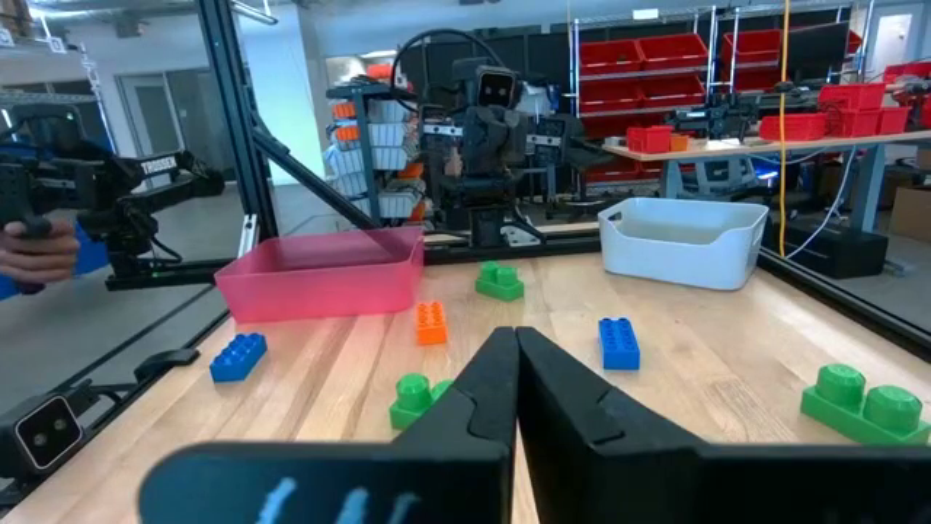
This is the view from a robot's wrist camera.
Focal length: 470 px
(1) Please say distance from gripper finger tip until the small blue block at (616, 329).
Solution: The gap is 37.7 centimetres.
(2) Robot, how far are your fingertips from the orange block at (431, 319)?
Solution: 41.5 centimetres away.
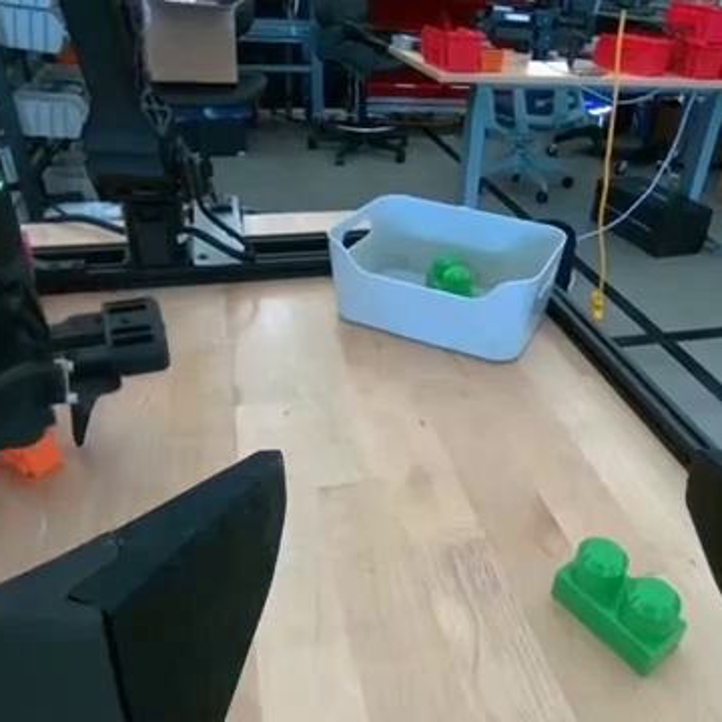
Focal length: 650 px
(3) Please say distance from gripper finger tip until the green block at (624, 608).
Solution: The gap is 25.0 centimetres.
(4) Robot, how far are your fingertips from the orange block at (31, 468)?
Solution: 38.8 centimetres away.
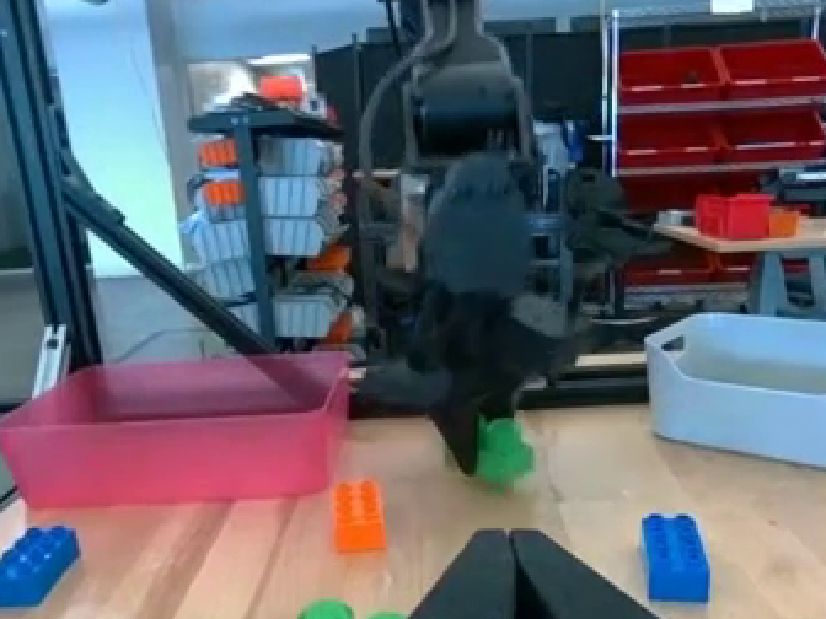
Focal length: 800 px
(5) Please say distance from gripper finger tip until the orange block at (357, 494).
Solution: The gap is 43.1 centimetres.
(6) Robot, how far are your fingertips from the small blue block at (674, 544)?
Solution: 36.8 centimetres away.
